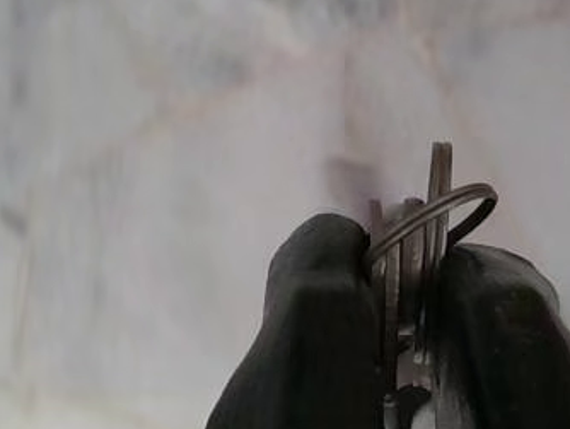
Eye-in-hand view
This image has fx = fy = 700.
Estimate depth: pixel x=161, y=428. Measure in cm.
67.2 cm.
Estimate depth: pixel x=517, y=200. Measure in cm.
64.9 cm.
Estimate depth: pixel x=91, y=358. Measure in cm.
68.6 cm.
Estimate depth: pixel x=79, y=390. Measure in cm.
68.5 cm.
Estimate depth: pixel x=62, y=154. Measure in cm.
70.8 cm.
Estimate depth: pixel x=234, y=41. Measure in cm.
69.6 cm.
